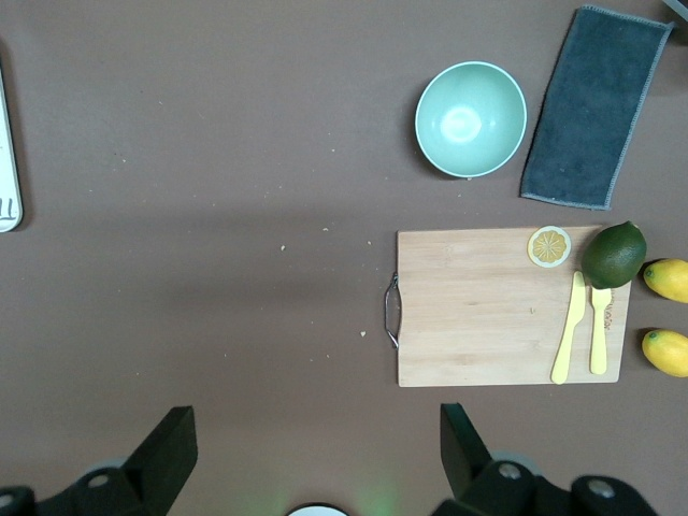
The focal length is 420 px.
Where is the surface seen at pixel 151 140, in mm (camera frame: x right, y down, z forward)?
(-265, -162, 561)

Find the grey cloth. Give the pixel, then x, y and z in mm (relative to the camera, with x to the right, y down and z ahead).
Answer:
[596,102], at (322, -203, 532)

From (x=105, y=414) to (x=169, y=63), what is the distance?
54.1 cm

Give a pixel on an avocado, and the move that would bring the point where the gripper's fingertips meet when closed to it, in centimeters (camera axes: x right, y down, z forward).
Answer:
[614,254], offset (34.3, -6.6, 34.7)

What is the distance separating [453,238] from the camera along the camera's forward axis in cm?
57.0

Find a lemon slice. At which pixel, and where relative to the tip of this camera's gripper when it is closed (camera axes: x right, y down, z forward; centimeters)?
(549, 245), offset (28.9, -7.9, 40.2)

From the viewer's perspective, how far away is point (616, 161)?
0.550 metres

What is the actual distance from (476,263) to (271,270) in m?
0.289

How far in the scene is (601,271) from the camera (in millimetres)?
525

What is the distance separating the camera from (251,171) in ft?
1.861

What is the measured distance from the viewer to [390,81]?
1.760 feet

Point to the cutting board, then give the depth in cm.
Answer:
[484,312], 59.3 cm

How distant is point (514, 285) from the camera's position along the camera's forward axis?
58.2 cm

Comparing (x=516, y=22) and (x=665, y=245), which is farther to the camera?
(x=665, y=245)

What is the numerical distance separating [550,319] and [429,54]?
40.1cm

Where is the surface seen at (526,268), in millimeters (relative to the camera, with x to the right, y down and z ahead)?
(250, 12, 576)

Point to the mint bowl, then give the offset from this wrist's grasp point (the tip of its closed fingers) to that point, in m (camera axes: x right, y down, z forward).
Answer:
(470, 117), offset (0.170, -0.242, 0.369)

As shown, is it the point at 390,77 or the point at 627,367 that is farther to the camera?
the point at 627,367

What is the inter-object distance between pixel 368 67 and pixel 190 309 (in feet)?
1.379

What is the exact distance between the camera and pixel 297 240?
1.927 feet

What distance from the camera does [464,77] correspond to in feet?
1.666
